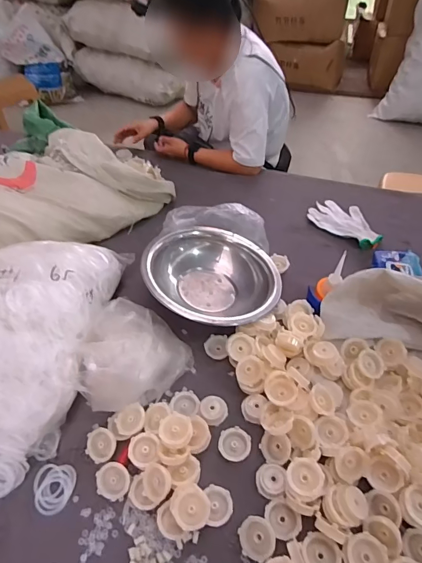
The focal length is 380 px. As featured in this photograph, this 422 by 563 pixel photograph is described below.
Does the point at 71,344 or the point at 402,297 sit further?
the point at 402,297

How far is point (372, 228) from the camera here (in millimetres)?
1057

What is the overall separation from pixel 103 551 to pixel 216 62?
50.51 inches

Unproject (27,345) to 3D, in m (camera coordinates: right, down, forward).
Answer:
(-0.317, 0.111, 0.662)

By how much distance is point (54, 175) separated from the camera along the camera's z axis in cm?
101.1

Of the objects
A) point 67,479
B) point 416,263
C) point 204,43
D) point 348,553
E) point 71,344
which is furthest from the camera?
point 204,43

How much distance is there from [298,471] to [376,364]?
264 mm

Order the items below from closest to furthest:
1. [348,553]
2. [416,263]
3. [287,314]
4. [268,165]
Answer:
[348,553] < [287,314] < [416,263] < [268,165]

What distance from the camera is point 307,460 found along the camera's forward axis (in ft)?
2.01

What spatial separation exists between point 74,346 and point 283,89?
1.01 m

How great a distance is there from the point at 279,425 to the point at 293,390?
0.216 feet

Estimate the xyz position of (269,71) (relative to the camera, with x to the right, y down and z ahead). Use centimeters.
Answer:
(17.2, -61.4, 111.8)

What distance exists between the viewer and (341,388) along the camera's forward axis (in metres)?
0.73

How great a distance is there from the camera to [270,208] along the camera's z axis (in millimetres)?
1130

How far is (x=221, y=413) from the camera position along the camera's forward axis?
710mm

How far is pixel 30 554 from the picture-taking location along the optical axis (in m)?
0.59

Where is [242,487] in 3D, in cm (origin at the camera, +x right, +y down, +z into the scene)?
(5.3, 34.1, 63.5)

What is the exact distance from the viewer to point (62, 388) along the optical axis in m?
0.67

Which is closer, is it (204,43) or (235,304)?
(235,304)

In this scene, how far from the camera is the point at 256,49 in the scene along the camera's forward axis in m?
1.11

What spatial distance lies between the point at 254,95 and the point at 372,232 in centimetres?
51.6

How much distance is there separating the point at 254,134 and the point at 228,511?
3.263 ft

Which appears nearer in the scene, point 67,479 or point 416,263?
point 67,479
